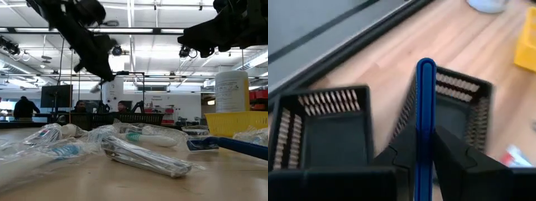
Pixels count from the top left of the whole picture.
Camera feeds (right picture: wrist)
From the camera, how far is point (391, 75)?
0.307 m

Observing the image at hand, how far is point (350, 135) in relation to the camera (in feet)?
0.839

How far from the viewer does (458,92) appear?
270mm

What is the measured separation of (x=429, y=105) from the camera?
0.093 metres

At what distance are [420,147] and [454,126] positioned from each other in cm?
18.9

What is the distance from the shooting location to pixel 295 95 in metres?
0.223

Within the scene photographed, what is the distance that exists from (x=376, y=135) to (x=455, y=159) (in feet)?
0.669

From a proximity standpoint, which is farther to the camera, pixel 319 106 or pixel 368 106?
pixel 319 106

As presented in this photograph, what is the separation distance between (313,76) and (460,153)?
0.268 metres

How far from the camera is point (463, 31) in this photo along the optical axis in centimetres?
36.6

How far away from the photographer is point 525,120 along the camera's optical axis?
28.1 centimetres

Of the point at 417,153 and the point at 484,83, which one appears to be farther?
the point at 484,83

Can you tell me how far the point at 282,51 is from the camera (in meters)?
1.020

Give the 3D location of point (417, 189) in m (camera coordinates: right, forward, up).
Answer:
(0.008, 0.093, -0.046)

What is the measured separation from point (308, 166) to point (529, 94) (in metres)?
0.359

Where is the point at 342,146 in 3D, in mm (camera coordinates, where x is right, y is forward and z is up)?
(-82, 248, -63)

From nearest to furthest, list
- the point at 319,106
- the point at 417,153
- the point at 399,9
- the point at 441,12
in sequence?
the point at 417,153 → the point at 319,106 → the point at 399,9 → the point at 441,12

